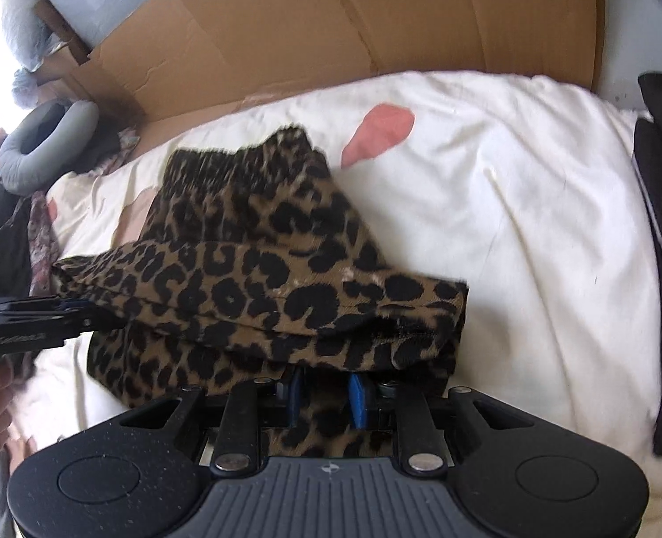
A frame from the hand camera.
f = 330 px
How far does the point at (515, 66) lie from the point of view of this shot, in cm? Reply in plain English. I'd say 23.2 cm.
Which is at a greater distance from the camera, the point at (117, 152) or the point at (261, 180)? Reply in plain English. The point at (117, 152) is the farther one.
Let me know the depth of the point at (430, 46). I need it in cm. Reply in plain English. 25.8 cm.
